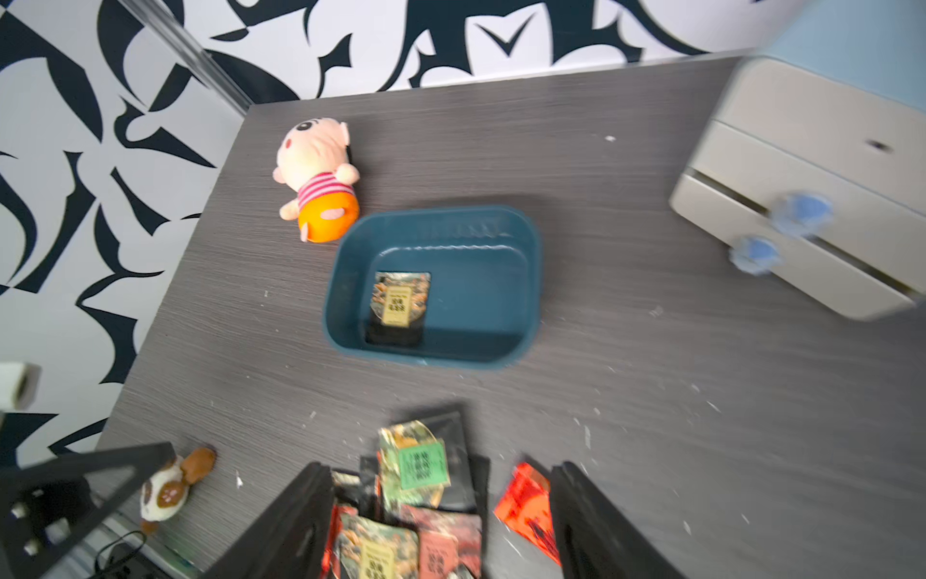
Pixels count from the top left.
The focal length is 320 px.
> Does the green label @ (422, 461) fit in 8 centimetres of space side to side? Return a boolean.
true
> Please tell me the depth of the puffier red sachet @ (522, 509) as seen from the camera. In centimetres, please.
~30.2 centimetres
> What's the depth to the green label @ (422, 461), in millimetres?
~326 millimetres
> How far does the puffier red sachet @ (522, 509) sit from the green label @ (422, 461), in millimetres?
~103 millimetres
